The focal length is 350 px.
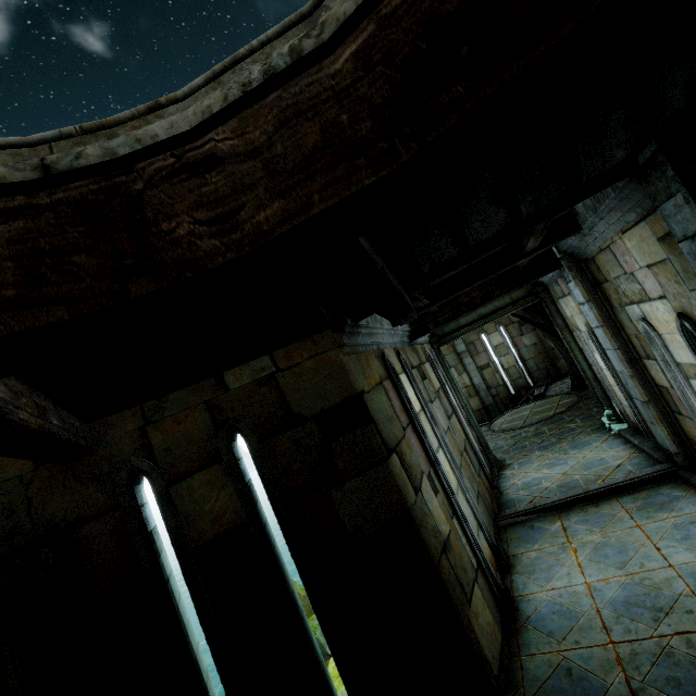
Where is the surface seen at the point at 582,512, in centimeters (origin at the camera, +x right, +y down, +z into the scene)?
(395, 277, 586)

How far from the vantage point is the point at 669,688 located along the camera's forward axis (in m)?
2.96

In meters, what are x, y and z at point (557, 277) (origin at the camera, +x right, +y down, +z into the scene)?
(4.53, -1.52, 7.52)

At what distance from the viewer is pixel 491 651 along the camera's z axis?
3633 mm

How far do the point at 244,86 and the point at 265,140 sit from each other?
0.15m

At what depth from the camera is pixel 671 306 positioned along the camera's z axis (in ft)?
12.8

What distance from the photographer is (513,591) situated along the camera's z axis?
4.85 m

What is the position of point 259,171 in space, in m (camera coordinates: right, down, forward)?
(-0.26, -0.52, 1.03)

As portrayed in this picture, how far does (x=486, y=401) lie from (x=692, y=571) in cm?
1405

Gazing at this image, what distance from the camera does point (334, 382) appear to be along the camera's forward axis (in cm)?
377

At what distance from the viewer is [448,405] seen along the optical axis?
7875mm

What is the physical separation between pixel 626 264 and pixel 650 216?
1084 mm

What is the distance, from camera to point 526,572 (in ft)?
16.7

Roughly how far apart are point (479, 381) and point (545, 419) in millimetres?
6187

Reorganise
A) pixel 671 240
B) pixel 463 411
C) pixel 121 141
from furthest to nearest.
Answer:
pixel 463 411 > pixel 671 240 > pixel 121 141

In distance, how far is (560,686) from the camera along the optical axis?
3371mm

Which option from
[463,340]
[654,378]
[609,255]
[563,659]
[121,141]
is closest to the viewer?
[121,141]

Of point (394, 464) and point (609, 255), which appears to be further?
point (609, 255)

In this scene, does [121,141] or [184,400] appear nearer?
[121,141]

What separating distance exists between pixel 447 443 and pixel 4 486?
5559 mm

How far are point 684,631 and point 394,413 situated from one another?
3.42m

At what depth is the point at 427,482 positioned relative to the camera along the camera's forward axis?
4180mm

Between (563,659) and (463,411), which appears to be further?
(463,411)
